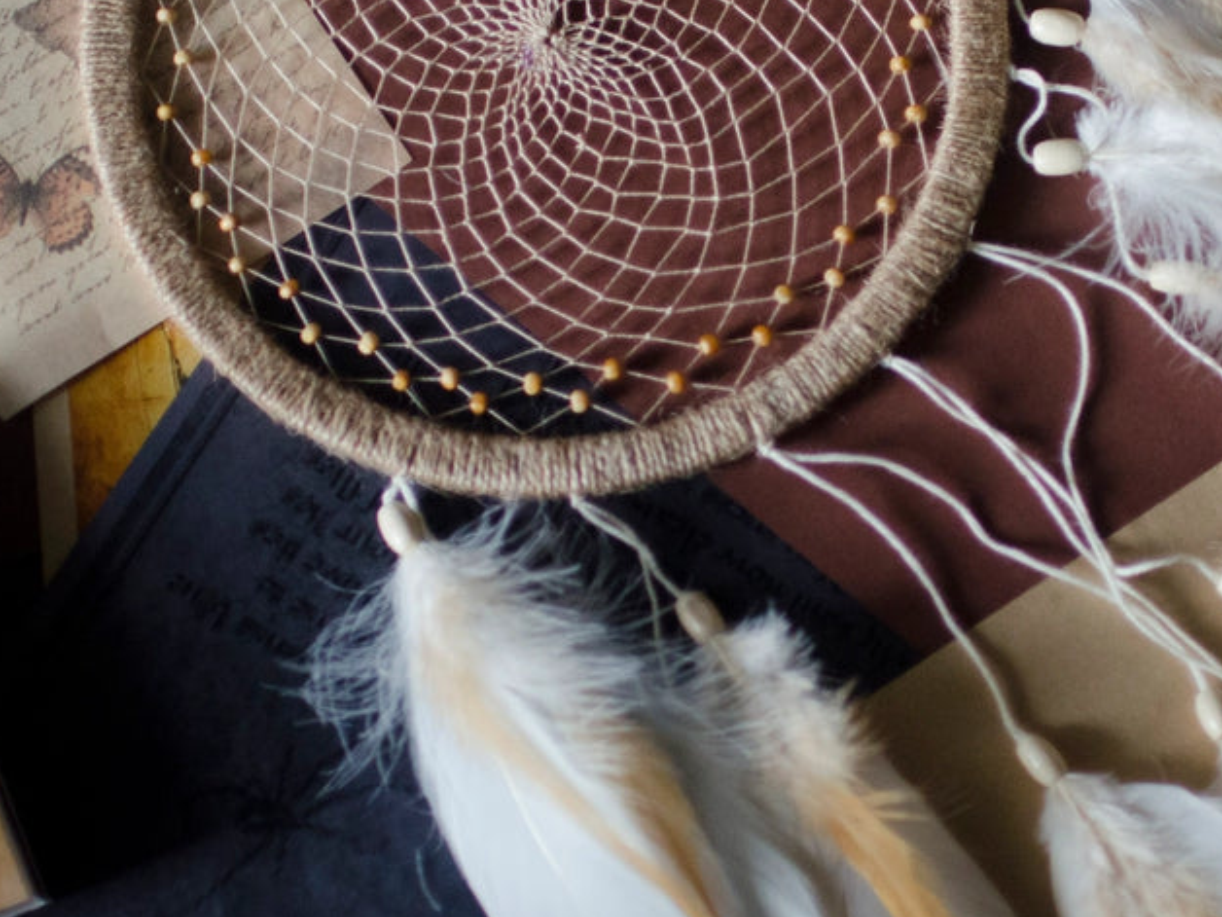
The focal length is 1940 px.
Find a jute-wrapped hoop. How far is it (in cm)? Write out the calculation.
Pixel: (691, 409)
Edge pixels: (92, 12), (1003, 106)
Apparent size = √((1003 - 92)² + (106 - 12)²) = 916 px
True size ≈ 16.2 cm
Depth = focal length · true size / apparent size = 1940 · 16.2 / 916 = 34.3 cm
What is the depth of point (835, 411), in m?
0.35
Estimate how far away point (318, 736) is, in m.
0.34
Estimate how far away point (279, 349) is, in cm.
33.9
